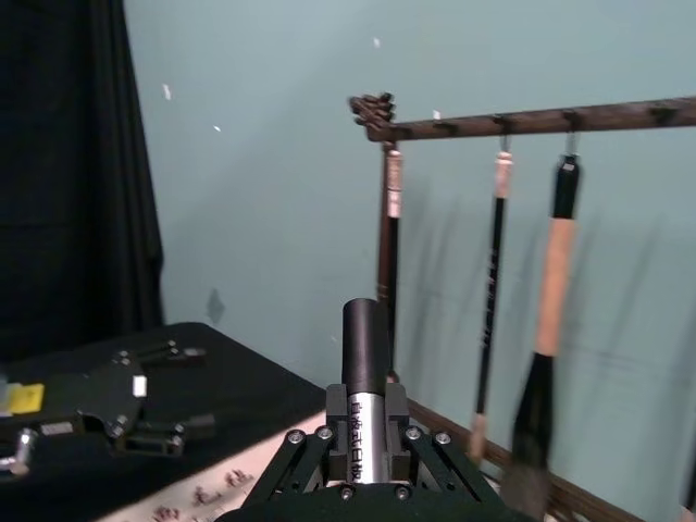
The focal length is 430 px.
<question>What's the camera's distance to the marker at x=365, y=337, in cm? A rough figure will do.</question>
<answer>17</answer>
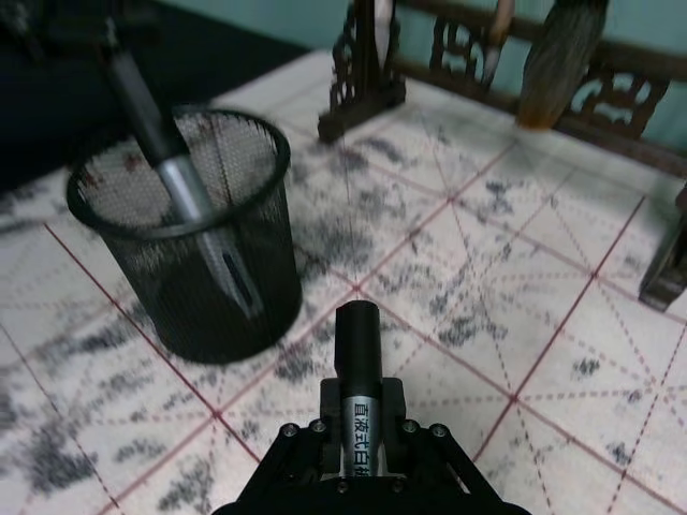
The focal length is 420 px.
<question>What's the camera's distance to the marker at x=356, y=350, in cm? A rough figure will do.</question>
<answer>16</answer>
